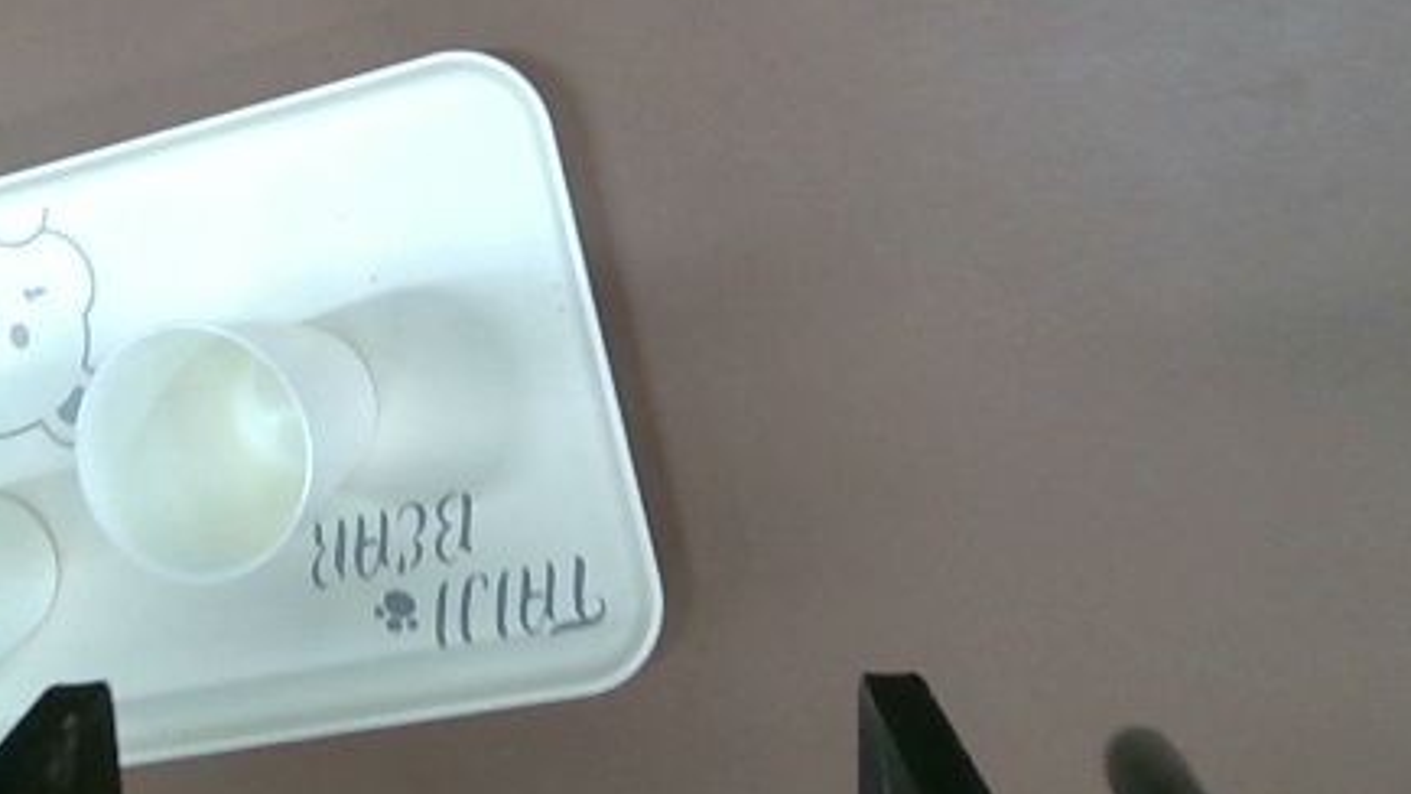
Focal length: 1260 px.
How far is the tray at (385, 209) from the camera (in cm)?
45.8
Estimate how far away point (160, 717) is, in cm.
46.7
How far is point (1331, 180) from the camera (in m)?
0.379
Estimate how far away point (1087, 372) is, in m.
0.396
